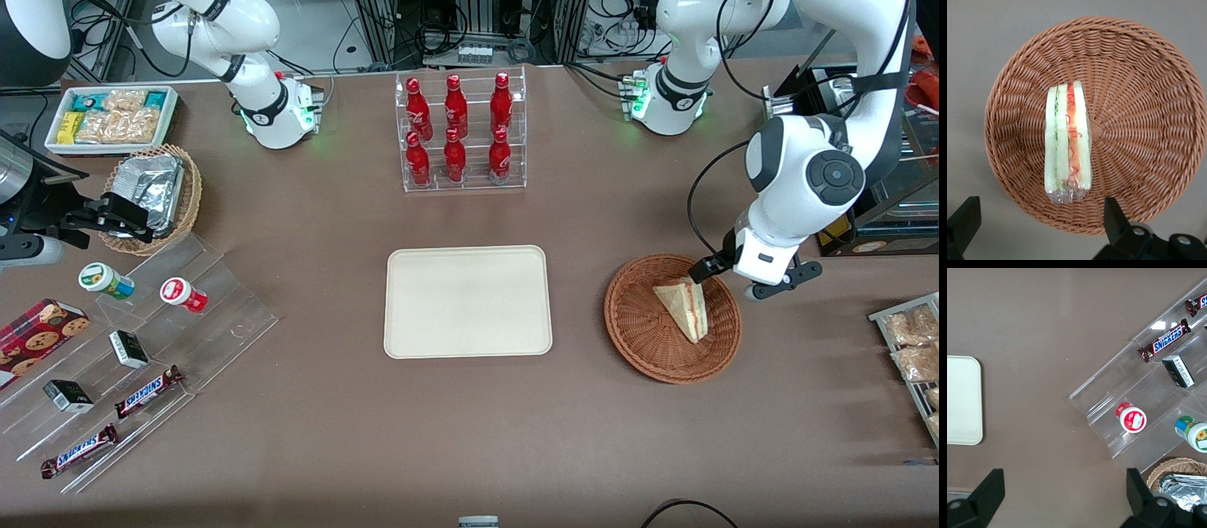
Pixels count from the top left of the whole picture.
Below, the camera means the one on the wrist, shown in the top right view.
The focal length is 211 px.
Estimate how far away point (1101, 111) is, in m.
0.312
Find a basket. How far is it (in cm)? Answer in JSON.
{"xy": [1144, 108], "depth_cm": 31.0}
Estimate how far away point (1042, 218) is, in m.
0.300
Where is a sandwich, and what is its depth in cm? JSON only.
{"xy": [1068, 141], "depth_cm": 23.4}
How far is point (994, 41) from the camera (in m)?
0.312
